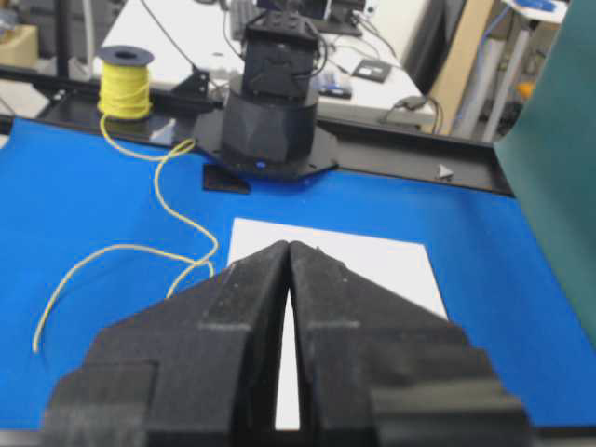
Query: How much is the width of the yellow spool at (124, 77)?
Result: 6.8 cm
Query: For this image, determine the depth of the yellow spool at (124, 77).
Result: 83.6 cm
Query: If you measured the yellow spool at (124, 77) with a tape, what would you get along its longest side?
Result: 10.8 cm
